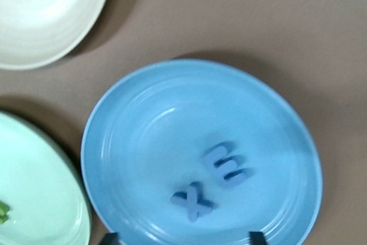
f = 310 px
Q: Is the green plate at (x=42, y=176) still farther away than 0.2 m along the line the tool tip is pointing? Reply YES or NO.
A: NO
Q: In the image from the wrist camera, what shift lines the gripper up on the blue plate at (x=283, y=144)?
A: Right by 0.073 m / up by 0.038 m
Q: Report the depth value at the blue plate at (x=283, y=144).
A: Around 0.244 m
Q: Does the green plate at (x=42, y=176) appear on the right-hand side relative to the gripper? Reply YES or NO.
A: NO
